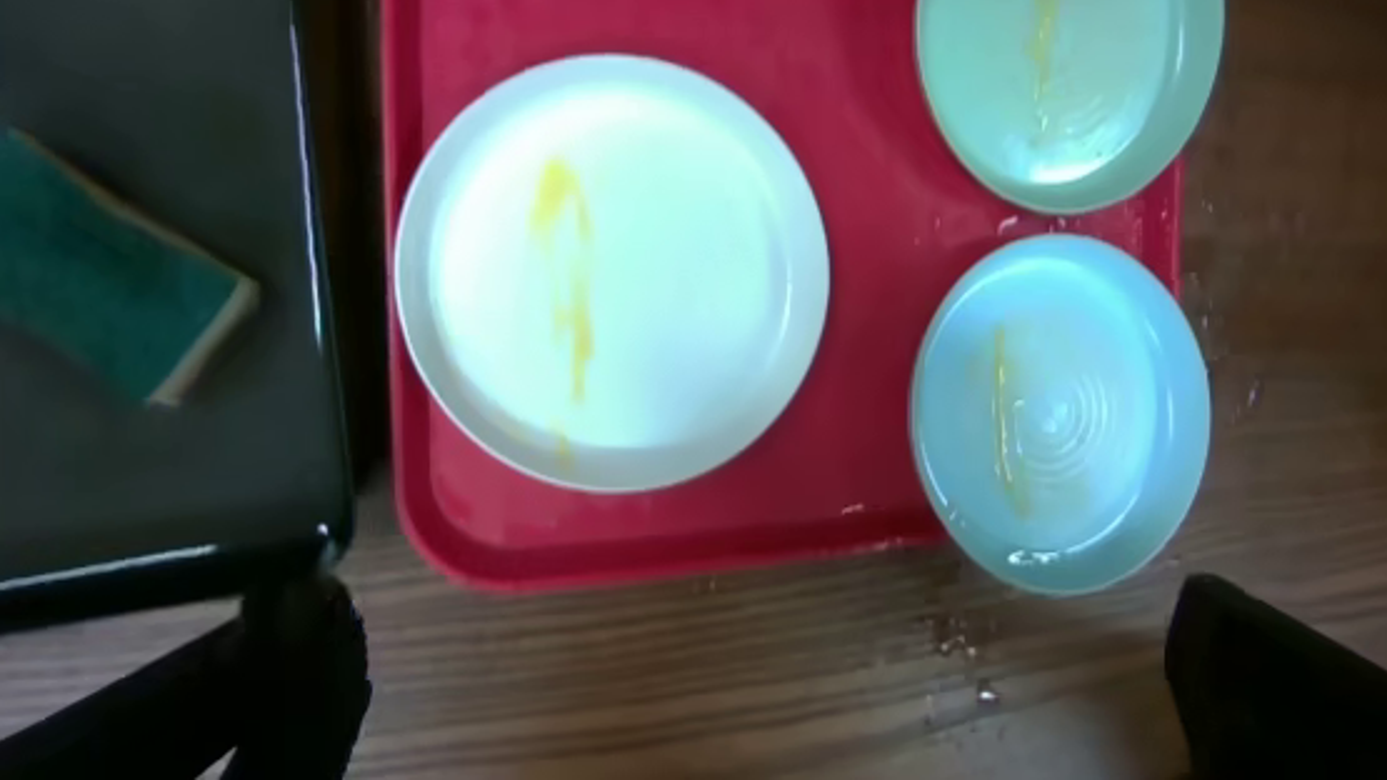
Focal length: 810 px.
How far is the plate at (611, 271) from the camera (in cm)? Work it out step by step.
Physical size ~ 18.7 cm
Edges: (612, 56), (612, 491)
Size in pixels = 491 - 56 = 435 px
Depth = focal length * physical size / size in pixels = 810 * 18.7 / 435 = 34.8 cm
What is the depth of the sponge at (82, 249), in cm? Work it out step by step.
Physical size ~ 5.2 cm
Edges: (31, 331), (115, 198)
Size in pixels = sqrt((115 - 31)**2 + (331 - 198)**2) = 157 px
Depth = focal length * physical size / size in pixels = 810 * 5.2 / 157 = 26.8 cm
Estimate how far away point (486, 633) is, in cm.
35.7
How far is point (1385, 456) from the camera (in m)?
0.54
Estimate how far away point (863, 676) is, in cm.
42.0
